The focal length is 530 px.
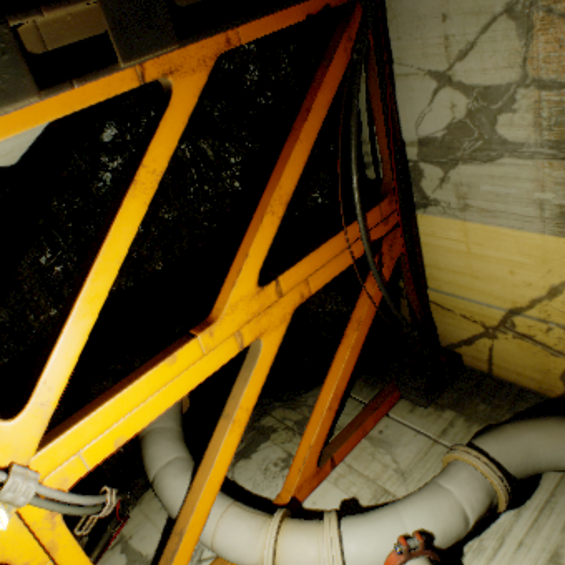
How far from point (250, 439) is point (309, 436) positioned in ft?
4.12

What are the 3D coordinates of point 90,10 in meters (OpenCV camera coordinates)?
(-1.25, -1.78, 3.29)

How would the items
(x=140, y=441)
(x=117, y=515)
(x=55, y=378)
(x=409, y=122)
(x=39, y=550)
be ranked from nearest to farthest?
(x=55, y=378)
(x=39, y=550)
(x=117, y=515)
(x=409, y=122)
(x=140, y=441)

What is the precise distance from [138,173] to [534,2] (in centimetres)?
328

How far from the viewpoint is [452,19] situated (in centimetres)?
451

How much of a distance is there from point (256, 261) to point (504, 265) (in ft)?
8.86

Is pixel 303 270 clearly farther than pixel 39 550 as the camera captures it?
Yes

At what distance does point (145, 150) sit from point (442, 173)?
10.5 ft

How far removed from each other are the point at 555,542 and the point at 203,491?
10.3 ft

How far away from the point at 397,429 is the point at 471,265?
2082 millimetres

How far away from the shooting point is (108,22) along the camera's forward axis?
10.5 ft

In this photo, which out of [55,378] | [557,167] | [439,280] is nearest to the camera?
[55,378]

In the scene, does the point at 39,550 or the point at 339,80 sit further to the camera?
the point at 339,80

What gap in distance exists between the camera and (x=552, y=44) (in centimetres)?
409

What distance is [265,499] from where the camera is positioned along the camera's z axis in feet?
19.8

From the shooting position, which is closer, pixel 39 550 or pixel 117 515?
pixel 39 550

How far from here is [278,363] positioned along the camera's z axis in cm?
697

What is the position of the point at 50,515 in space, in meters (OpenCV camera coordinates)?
(-1.67, 1.65, 3.89)

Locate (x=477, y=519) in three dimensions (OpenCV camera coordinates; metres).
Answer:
(1.67, 2.01, 4.83)

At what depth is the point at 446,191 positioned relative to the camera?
220 inches

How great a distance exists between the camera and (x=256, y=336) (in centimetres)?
484

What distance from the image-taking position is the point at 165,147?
12.3 ft

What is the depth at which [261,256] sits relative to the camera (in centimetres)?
465
